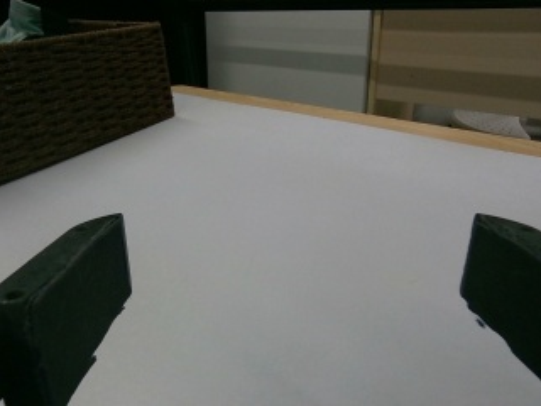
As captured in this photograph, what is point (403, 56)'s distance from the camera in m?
1.37

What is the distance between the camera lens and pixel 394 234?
0.854 ft

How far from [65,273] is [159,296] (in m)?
0.17

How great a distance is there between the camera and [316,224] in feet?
0.91

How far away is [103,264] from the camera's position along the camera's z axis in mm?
77

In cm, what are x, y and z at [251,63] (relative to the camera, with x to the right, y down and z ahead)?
(-9.2, -65.8, 172.7)

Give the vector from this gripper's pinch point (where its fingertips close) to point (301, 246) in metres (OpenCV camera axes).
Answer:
(0.016, 0.023, 0.142)

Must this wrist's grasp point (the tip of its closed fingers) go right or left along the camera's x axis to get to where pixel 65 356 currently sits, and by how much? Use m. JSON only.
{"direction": "left", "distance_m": 0.042}

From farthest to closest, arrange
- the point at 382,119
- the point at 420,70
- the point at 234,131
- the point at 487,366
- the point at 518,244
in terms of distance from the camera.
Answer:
the point at 420,70
the point at 382,119
the point at 234,131
the point at 487,366
the point at 518,244

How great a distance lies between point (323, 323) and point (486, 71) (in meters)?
1.35

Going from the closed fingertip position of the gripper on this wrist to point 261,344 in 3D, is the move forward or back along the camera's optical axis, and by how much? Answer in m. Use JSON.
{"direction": "forward", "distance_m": 0.076}

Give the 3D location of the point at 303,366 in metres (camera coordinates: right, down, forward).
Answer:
(0.016, 0.079, 0.177)

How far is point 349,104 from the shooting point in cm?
153.8

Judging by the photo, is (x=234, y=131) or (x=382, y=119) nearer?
(x=234, y=131)

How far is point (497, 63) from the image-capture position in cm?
121.0

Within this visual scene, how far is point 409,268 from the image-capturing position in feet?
0.76

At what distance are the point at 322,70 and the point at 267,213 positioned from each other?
1.39 m

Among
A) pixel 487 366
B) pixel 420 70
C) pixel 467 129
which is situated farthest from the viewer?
pixel 467 129

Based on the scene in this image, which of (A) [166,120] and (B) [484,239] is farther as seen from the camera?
(A) [166,120]

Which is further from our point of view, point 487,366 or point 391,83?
point 391,83

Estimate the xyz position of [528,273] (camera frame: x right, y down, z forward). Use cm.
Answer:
(5.2, 1.4, 7.6)

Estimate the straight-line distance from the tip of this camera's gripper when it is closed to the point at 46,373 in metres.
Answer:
0.07

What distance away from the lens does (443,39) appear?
1.26m

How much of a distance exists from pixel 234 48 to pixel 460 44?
0.98 metres

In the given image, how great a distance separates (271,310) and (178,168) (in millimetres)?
210

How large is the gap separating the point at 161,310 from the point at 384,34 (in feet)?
4.70

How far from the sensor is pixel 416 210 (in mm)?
283
